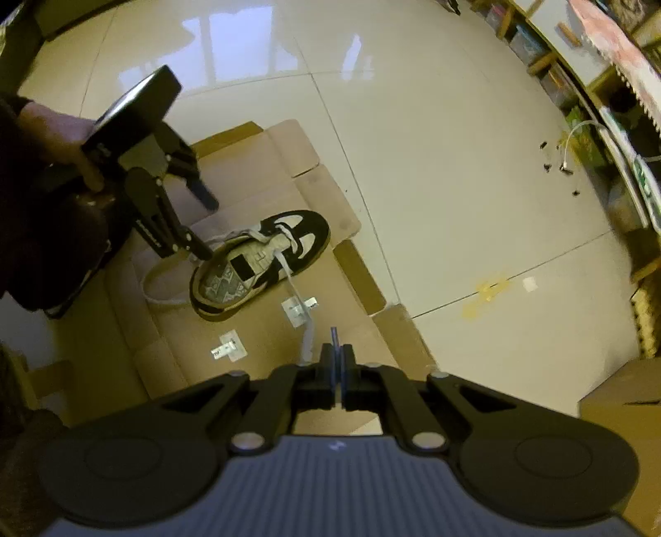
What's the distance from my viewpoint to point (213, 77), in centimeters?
It's about 57.0 centimeters away.
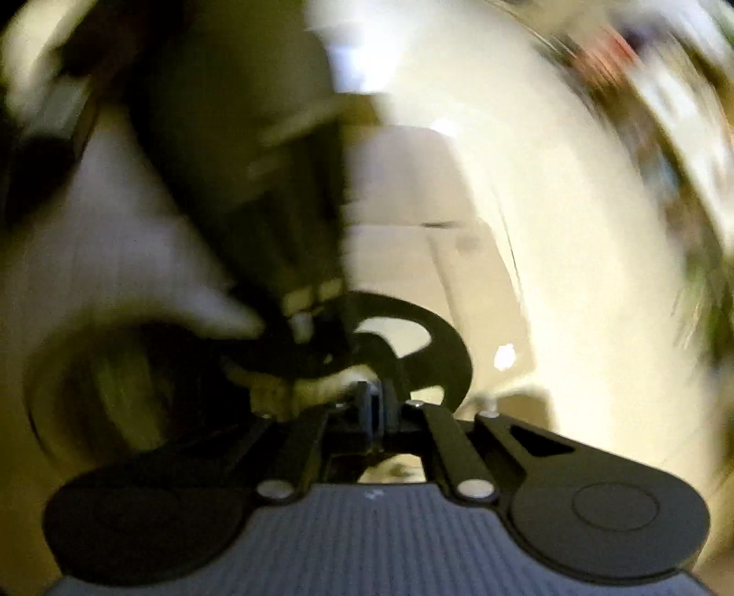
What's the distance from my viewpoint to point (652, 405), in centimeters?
It's about 45.1 centimeters away.
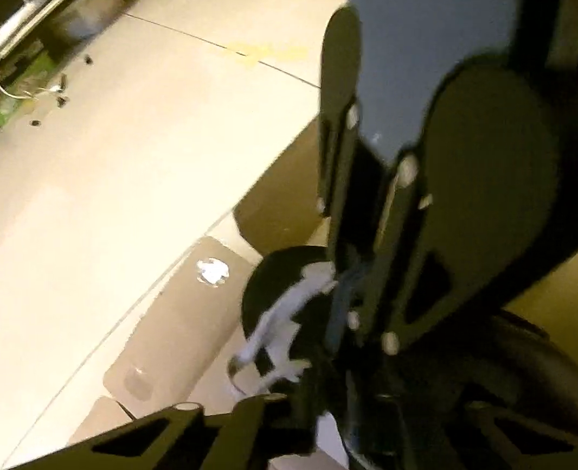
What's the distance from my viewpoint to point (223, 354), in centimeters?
It's about 25.5 centimeters away.
